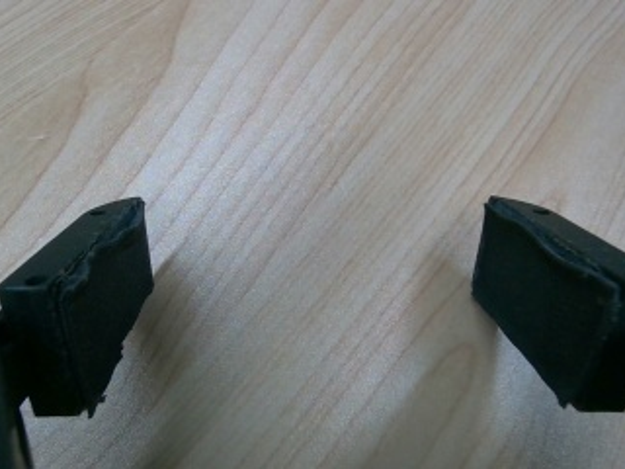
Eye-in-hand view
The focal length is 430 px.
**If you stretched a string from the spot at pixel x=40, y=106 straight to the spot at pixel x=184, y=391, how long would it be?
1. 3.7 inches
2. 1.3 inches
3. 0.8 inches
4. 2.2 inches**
1. 3.7 inches

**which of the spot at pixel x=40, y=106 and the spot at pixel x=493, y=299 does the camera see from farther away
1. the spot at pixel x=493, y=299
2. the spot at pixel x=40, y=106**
2. the spot at pixel x=40, y=106

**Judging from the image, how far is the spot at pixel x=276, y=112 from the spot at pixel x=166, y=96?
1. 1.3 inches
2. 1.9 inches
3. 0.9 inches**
1. 1.3 inches

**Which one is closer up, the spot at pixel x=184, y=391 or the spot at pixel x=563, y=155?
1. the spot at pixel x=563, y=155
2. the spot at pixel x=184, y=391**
2. the spot at pixel x=184, y=391

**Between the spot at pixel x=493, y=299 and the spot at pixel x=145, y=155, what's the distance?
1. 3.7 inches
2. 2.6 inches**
1. 3.7 inches

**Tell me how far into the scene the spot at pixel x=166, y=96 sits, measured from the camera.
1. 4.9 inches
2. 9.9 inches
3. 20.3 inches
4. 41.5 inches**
1. 4.9 inches

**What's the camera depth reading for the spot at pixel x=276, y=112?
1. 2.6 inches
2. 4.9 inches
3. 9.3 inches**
2. 4.9 inches

